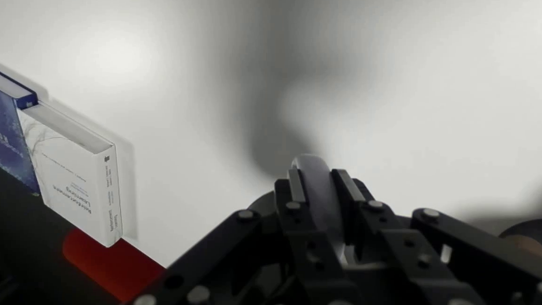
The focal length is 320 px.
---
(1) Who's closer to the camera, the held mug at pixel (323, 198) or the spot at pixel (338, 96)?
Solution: the held mug at pixel (323, 198)
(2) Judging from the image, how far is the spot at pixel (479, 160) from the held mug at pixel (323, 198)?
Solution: ~193 mm
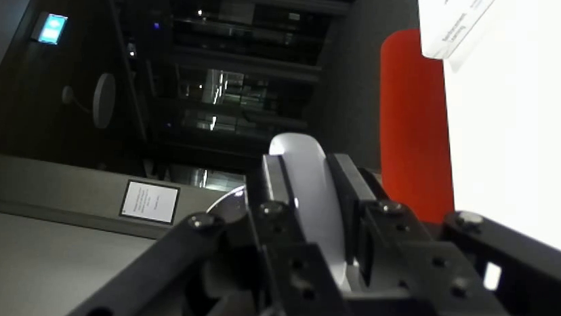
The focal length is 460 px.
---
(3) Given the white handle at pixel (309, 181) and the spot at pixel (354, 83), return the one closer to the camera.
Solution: the white handle at pixel (309, 181)
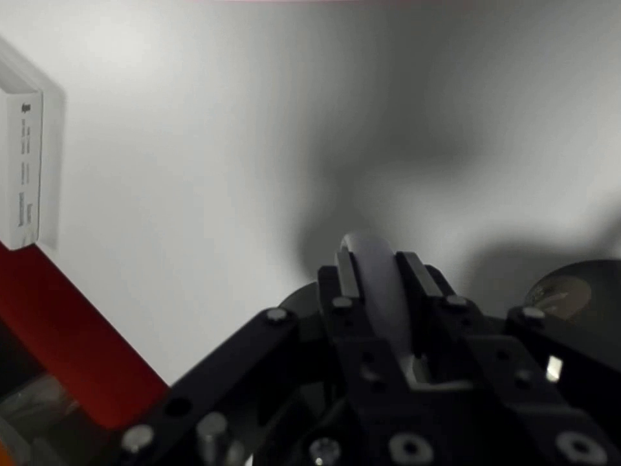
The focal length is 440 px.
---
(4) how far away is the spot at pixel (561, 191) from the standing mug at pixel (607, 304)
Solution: ~68 mm
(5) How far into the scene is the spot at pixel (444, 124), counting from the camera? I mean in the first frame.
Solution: ~274 mm
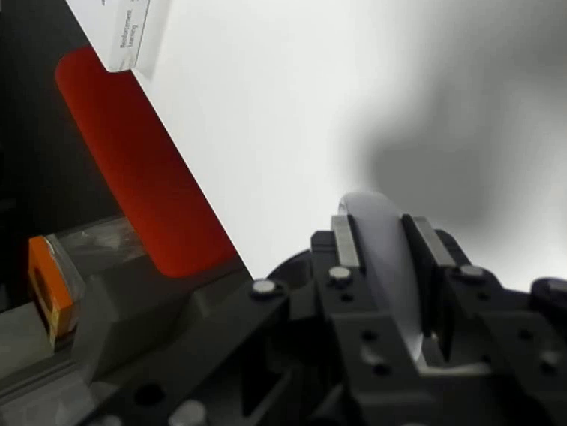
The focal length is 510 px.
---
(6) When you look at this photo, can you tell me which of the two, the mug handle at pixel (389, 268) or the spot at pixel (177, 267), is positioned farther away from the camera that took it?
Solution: the spot at pixel (177, 267)
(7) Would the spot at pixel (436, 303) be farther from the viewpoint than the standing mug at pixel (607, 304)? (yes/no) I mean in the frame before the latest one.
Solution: no
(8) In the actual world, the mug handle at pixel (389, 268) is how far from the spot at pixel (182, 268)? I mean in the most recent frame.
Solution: ~605 mm
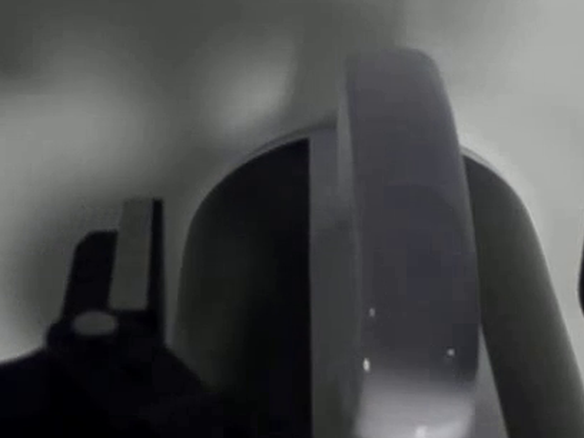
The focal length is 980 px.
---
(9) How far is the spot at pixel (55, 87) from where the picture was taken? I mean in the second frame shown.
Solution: ~3820 mm
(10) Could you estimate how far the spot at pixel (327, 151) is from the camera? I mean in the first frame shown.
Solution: ~335 mm
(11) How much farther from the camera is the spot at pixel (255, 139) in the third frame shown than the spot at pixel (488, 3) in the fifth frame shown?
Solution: 139 mm
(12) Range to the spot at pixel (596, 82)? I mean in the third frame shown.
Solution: ~220 mm
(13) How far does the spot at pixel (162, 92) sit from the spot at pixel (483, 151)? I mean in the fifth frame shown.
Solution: ~74 mm
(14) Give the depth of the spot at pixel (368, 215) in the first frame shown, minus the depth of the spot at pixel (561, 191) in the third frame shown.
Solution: -122 mm
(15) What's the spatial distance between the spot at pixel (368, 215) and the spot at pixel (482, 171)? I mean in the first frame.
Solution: ~210 mm
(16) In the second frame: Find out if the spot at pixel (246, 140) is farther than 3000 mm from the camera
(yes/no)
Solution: yes
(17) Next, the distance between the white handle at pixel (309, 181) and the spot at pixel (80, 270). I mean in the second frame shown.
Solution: ~2783 mm
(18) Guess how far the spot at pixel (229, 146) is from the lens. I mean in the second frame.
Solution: ~6446 mm
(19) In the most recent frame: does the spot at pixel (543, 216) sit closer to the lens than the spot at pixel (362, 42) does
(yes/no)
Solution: no
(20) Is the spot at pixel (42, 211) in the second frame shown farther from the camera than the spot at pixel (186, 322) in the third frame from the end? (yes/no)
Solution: yes
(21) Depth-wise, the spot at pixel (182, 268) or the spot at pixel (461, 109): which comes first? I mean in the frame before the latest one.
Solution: the spot at pixel (461, 109)
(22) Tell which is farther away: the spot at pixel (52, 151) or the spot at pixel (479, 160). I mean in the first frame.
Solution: the spot at pixel (52, 151)
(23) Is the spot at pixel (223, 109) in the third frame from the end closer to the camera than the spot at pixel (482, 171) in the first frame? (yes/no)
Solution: no
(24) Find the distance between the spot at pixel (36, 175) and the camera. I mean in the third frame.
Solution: ~526 mm
